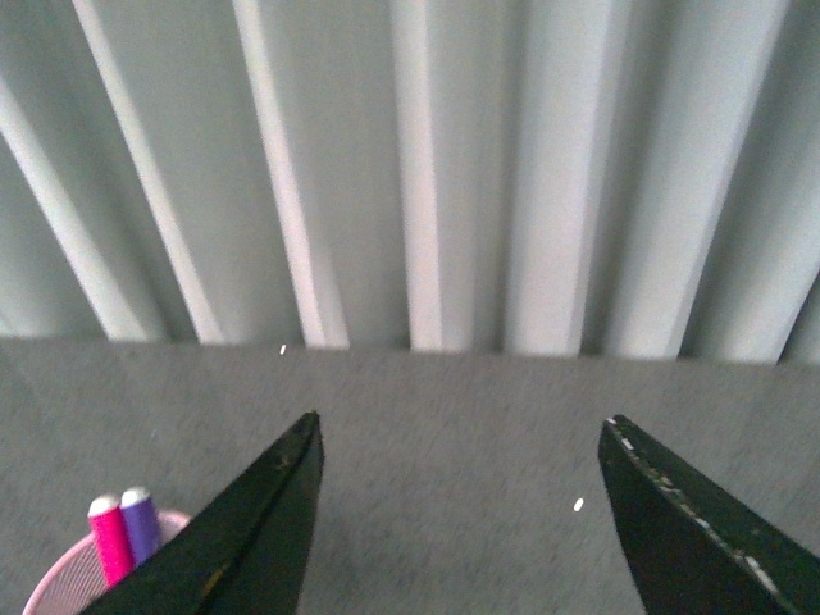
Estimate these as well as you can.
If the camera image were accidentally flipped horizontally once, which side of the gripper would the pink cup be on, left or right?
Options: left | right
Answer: right
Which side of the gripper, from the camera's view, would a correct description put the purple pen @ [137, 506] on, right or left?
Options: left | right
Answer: left
